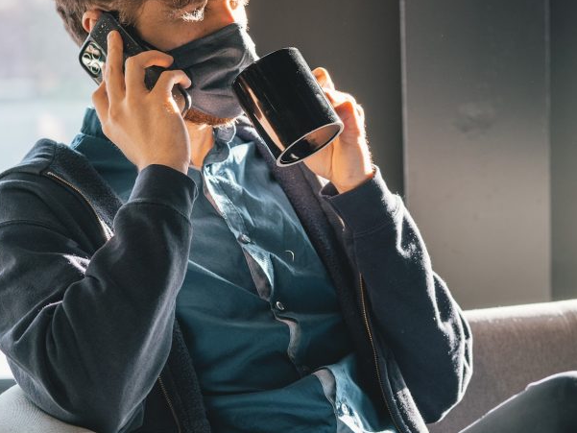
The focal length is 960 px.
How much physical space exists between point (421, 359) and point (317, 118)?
436 millimetres

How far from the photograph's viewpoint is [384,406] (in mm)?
1395

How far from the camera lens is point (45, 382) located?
3.65 ft

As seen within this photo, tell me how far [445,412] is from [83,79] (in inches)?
46.9

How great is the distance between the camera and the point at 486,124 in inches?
74.4

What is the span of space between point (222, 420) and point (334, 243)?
319 mm

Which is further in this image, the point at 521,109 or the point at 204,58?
the point at 521,109

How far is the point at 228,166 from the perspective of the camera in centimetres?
145

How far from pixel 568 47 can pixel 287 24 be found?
1.97ft

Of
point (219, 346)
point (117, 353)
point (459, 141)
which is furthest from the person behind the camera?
point (459, 141)

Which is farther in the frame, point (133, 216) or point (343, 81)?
point (343, 81)

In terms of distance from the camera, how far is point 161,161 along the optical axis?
46.9 inches

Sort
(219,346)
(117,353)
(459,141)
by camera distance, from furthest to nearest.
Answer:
1. (459,141)
2. (219,346)
3. (117,353)

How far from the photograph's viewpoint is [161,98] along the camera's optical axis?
1.21m

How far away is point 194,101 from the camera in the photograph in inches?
50.7

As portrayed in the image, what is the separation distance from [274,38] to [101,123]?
2.41 feet

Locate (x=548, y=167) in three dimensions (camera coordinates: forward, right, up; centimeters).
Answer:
(191, 52, 10)

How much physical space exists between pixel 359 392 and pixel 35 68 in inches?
48.2

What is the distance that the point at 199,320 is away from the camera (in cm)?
132

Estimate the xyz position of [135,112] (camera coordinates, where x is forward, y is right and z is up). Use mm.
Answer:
(1206, -191, 130)

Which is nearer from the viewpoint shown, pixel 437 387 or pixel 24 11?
pixel 437 387

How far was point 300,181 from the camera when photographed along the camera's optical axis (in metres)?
1.47

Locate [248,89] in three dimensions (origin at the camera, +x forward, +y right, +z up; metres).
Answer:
(1.15, -0.05, 0.15)
